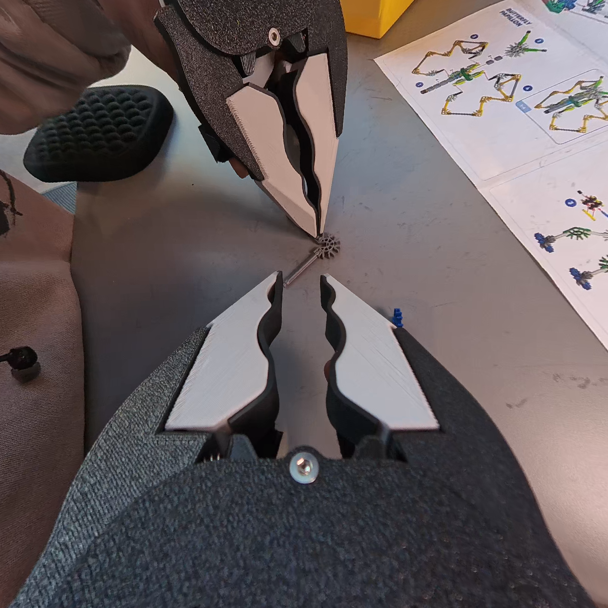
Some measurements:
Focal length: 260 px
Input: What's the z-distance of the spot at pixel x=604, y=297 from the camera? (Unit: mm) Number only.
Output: 159
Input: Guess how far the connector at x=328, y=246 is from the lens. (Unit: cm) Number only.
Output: 20.3
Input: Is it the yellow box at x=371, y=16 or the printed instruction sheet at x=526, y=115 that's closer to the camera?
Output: printed instruction sheet
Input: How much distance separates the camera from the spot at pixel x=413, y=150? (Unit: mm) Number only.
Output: 220
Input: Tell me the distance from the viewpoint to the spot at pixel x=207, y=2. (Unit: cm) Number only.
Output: 10.0
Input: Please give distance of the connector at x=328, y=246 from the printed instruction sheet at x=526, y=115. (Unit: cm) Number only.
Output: 19.7
